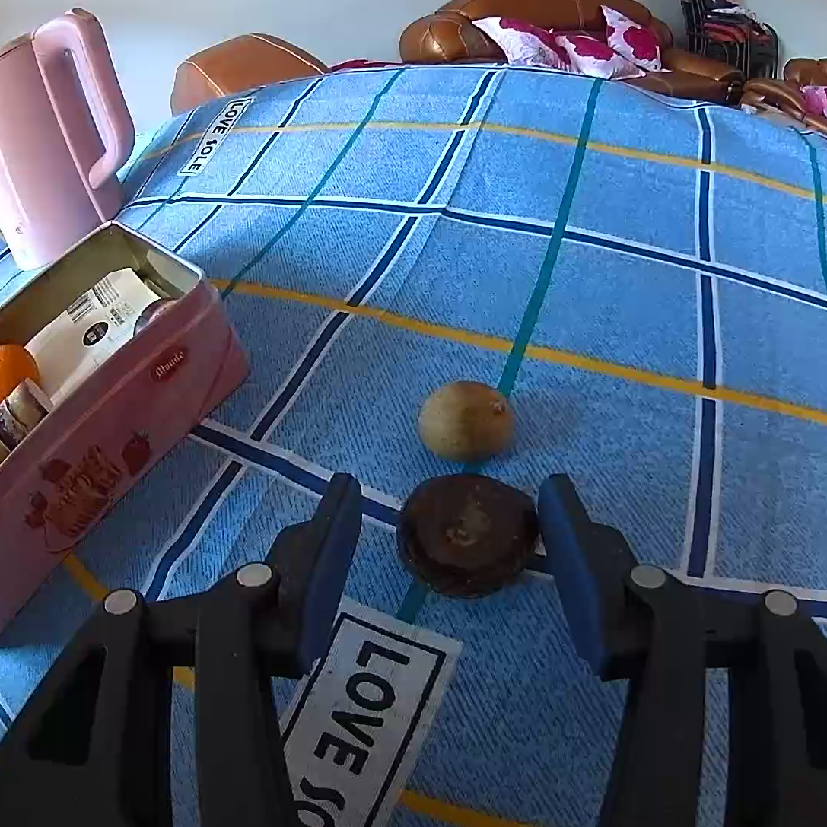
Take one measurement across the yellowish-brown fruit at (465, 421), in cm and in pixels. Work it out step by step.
Real span ~ 3.0 cm
Opposite edges: (418, 421), (515, 421)
Span in the image = 515 - 418 = 97 px
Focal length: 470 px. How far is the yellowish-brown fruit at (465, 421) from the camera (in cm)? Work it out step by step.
Depth = focal length * real span / span in the image = 470 * 3.0 / 97 = 14.5 cm
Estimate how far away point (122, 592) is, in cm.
6.3
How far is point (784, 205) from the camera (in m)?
0.208
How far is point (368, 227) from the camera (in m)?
0.244
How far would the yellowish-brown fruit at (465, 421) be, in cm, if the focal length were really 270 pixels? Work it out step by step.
Depth = focal length * real span / span in the image = 270 * 3.0 / 97 = 8.4 cm
